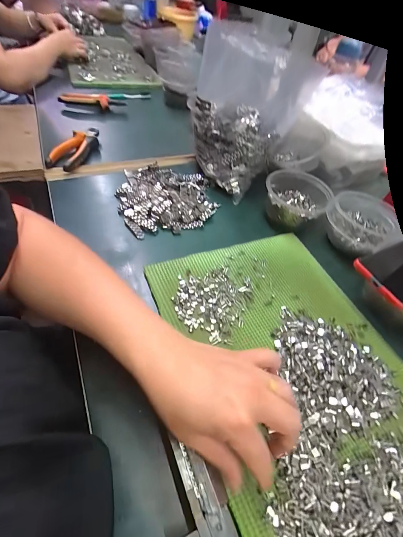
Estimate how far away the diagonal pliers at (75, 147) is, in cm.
52.2
